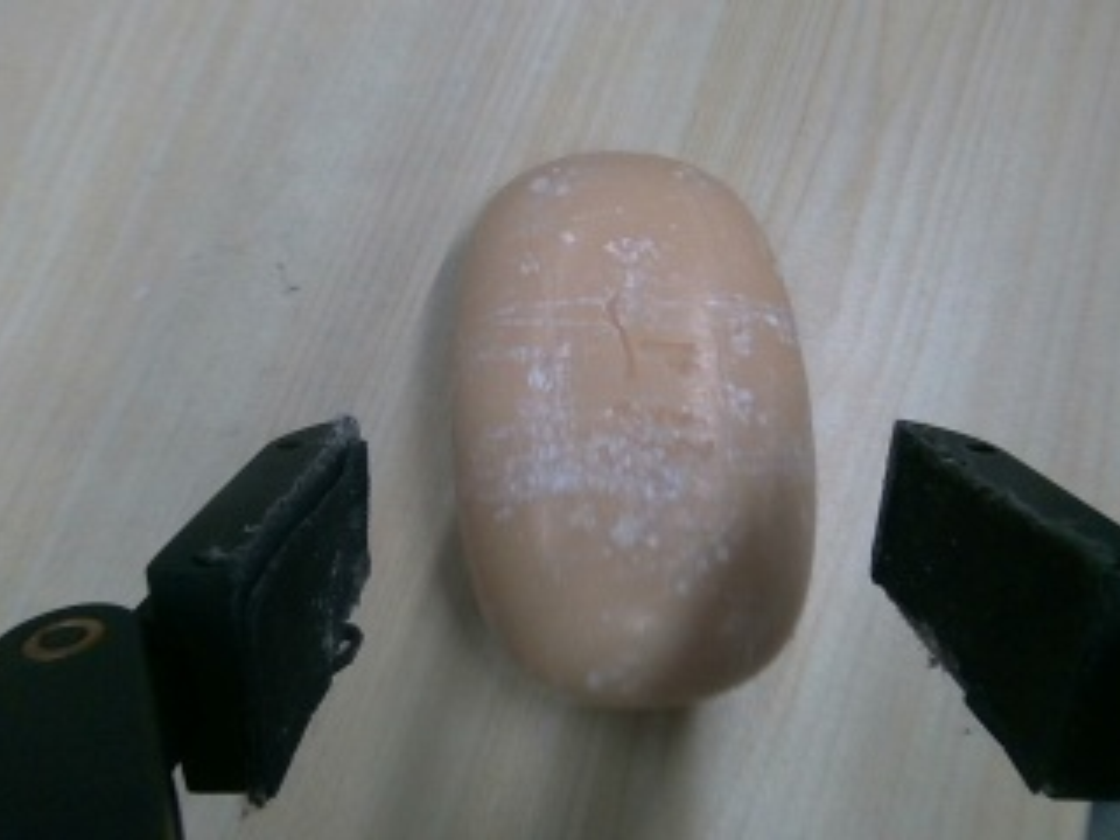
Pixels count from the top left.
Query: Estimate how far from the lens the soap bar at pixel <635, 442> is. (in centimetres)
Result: 11.3 centimetres
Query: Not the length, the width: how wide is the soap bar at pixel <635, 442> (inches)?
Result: 2.2 inches
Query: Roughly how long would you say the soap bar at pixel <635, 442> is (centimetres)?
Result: 8.9 centimetres
